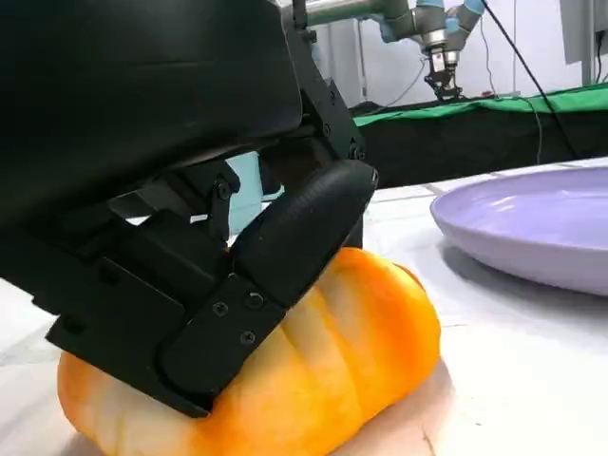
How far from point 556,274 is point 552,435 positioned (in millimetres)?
103

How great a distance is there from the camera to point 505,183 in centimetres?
41.2

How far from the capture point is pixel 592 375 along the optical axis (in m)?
0.157

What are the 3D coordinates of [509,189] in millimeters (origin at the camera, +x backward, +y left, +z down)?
(-413, -223, -45)

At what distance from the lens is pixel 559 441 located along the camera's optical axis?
128 millimetres

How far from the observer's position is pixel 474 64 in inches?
65.36

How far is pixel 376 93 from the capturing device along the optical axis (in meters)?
1.717

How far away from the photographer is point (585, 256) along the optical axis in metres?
0.185

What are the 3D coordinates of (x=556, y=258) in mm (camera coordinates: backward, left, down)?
(-198, -132, 16)

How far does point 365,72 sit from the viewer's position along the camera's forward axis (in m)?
1.697

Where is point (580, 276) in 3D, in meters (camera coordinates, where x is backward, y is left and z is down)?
(-0.196, -0.144, 0.025)

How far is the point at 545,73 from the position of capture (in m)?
1.641

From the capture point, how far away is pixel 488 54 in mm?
1641
